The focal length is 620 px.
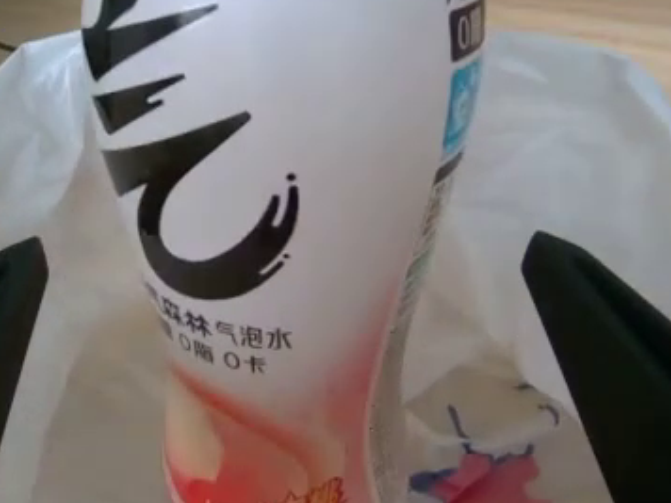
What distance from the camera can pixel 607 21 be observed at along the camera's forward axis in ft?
1.071

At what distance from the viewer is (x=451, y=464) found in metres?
0.184

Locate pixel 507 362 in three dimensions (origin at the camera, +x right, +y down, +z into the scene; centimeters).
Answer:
(5.4, 3.6, 20.4)

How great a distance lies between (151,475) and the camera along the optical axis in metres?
0.167

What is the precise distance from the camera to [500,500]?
0.176 metres

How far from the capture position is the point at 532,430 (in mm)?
191

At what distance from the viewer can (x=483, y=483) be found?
18.0 cm

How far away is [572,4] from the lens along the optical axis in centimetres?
32.6

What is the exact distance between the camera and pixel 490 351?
0.675 ft

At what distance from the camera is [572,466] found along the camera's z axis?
0.183 meters
